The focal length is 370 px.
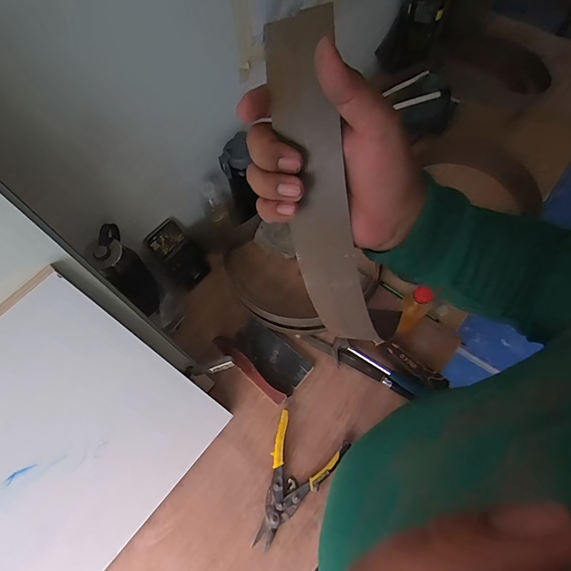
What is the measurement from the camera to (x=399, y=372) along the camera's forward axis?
75.8 centimetres

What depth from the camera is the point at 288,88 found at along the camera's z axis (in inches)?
9.90

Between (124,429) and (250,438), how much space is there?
0.784ft

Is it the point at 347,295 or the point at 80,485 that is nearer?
the point at 347,295

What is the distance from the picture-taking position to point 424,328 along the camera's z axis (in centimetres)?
79.4

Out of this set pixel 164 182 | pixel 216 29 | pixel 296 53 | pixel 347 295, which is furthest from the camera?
pixel 164 182

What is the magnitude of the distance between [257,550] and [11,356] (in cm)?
53.1

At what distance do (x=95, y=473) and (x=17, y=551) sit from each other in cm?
13.5

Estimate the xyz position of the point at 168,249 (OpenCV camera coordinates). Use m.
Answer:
(-0.258, -0.078, 0.817)

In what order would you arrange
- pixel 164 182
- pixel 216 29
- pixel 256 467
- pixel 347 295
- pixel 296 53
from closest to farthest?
pixel 296 53 → pixel 347 295 → pixel 216 29 → pixel 256 467 → pixel 164 182

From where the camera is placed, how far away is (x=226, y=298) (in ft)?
2.827

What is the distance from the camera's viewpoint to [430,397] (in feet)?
1.135

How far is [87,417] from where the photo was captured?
65.3cm

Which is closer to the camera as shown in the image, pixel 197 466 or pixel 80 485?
pixel 80 485

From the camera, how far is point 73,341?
643 mm

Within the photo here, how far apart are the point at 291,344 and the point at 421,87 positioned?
0.784m

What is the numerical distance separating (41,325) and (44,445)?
19.5 centimetres

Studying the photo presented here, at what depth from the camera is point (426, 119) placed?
1018 mm

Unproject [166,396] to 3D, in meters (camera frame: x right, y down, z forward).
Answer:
(-0.229, 0.214, 0.716)

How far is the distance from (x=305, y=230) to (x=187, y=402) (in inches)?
22.28

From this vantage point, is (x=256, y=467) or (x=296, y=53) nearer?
(x=296, y=53)

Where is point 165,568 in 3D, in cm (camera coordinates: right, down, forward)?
(-21.3, 50.3, 66.0)

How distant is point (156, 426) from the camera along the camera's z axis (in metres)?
0.712
